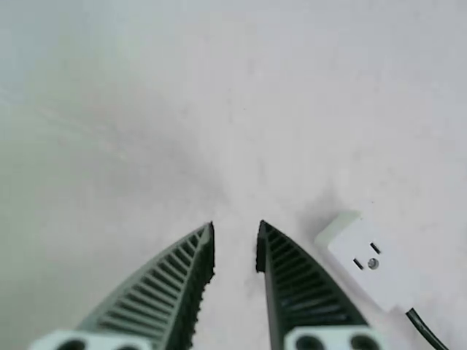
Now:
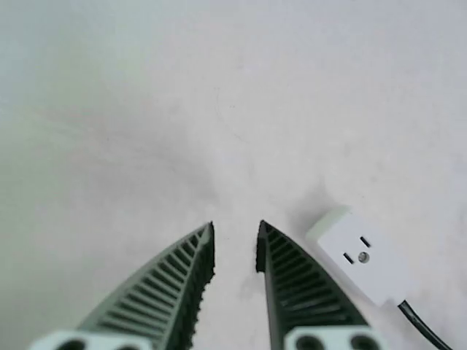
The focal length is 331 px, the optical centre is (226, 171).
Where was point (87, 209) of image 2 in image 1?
[92, 208]
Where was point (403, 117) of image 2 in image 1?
[414, 122]
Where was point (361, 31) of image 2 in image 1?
[375, 34]
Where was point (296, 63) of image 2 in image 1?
[308, 65]
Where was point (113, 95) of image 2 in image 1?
[121, 92]
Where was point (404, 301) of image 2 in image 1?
[412, 309]
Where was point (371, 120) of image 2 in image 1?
[382, 124]
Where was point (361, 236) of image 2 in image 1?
[371, 242]
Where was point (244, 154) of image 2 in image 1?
[253, 155]
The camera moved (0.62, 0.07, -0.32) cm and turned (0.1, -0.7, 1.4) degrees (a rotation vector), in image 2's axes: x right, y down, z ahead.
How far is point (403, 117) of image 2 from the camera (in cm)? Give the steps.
Match in image 1: (414, 122)
Lens distortion: small
Without the rotation = (414, 122) rotated by (-0.1, 0.7, -1.4) degrees = (418, 118)
Parallax in x = 418 − 403 = 15 px
Pixels from centre = 418 − 226 = 192 px
Depth = (focal length × move right − pixels from centre × move ahead) / parallax = (331 × 0.62 − 192 × (-0.32)) / 15 = (205.22 − (-61.44)) / 15 = 266.66 / 15 = 17.8 cm
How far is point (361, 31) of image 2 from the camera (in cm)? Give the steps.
Match in image 1: (375, 34)
Lens distortion: small
Without the rotation = (375, 34) rotated by (-0.1, 0.7, -1.4) degrees = (376, 30)
Parallax in x = 376 − 361 = 15 px
Pixels from centre = 376 − 226 = 150 px
Depth = (focal length × move right − pixels from centre × move ahead) / parallax = (331 × 0.62 − 150 × (-0.32)) / 15 = (205.22 − (-48)) / 15 = 253.22 / 15 = 16.9 cm
